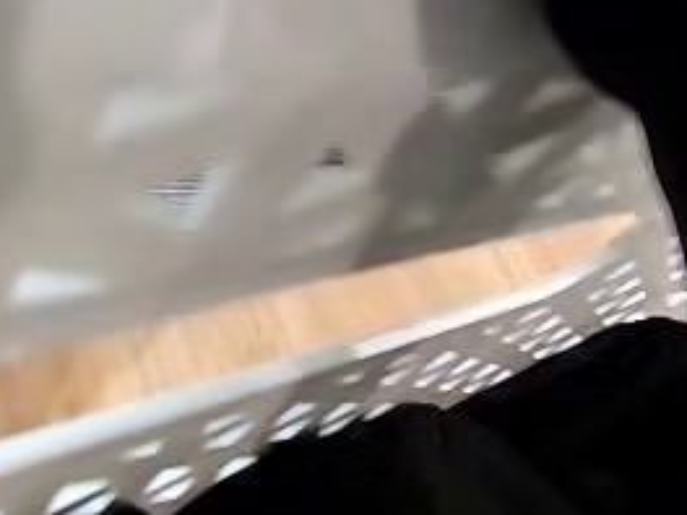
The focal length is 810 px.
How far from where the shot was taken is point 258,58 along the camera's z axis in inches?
2.94

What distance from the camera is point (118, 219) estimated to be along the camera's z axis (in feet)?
0.255

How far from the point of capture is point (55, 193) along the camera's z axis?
0.238ft

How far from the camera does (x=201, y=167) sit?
0.079 metres

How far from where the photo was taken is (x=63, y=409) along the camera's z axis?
0.304 ft

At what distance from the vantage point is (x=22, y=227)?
7.3 cm

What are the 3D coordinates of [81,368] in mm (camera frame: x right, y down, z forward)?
(-29, 12, 91)

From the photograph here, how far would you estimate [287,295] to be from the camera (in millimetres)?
106

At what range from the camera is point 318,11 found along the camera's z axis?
0.074 metres

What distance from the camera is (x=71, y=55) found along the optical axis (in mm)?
63
